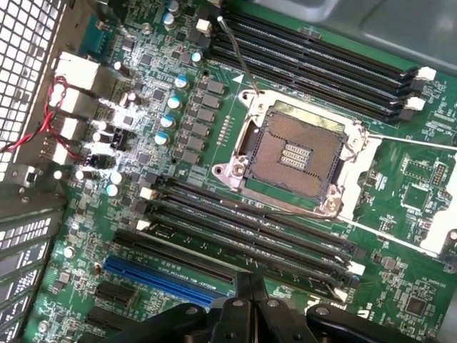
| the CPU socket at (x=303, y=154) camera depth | 8 inches |
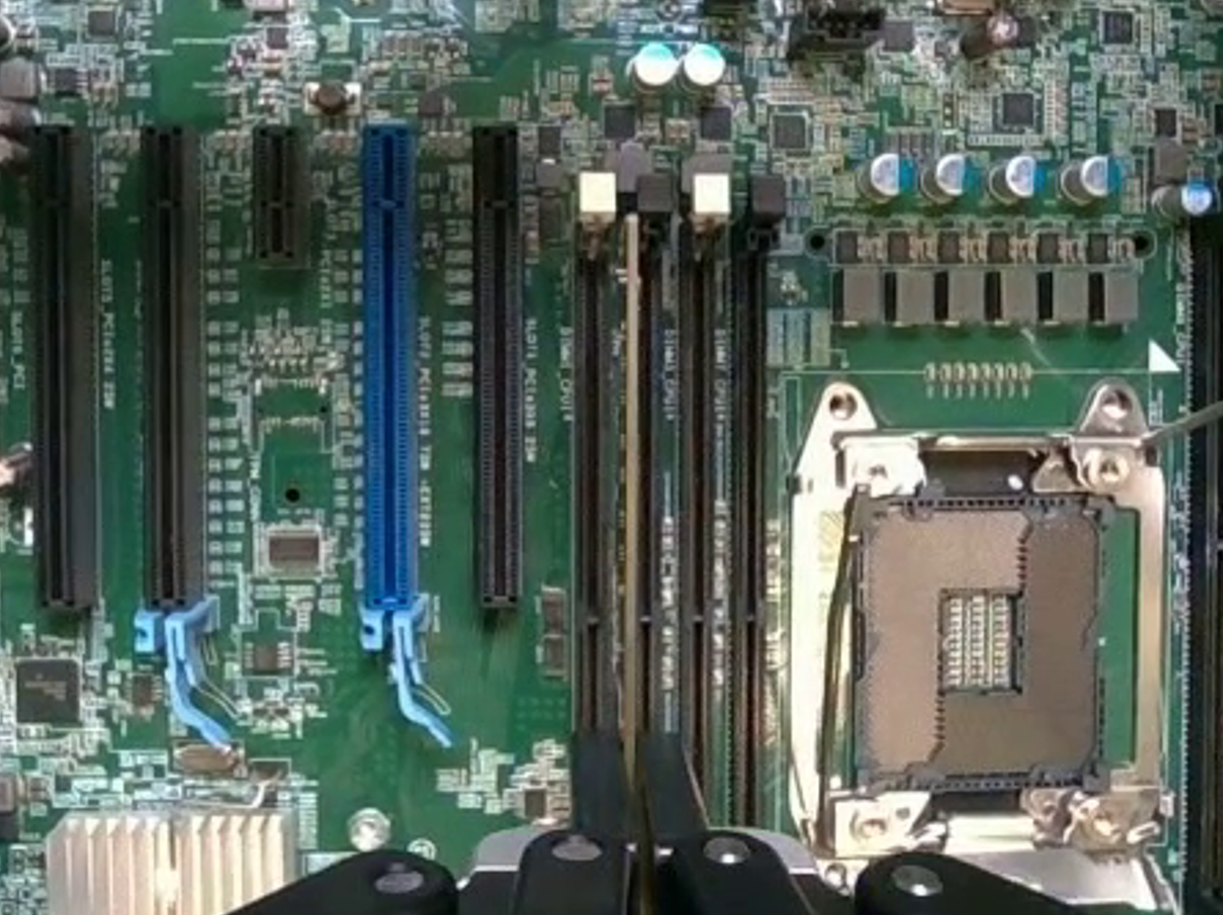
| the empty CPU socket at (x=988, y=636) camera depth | 8 inches |
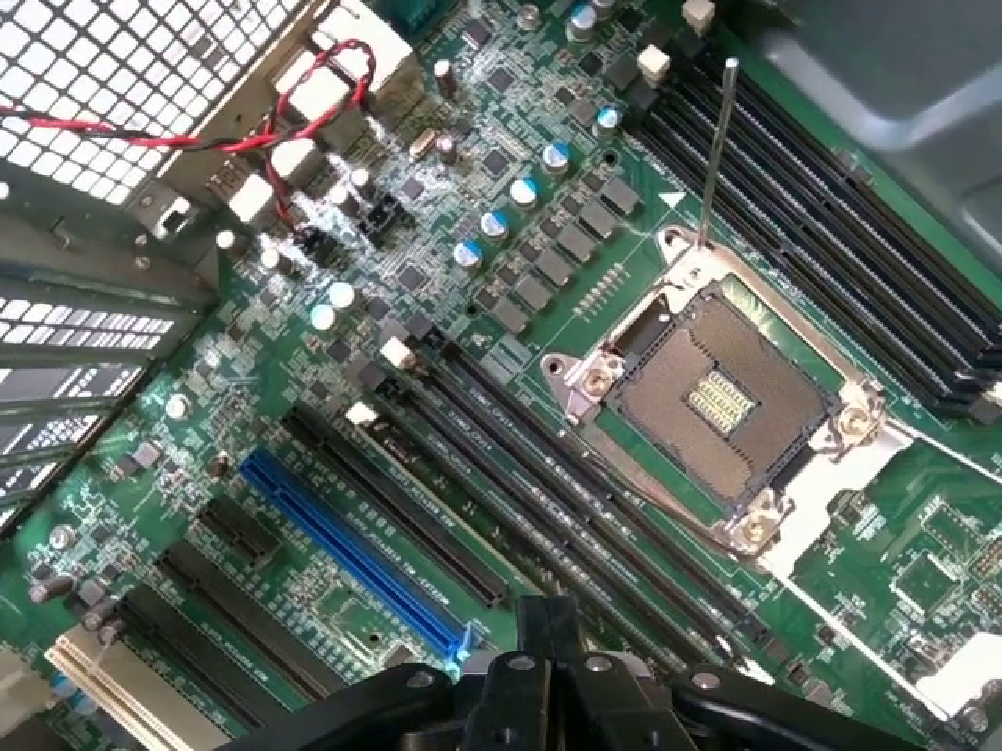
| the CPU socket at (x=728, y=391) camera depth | 8 inches |
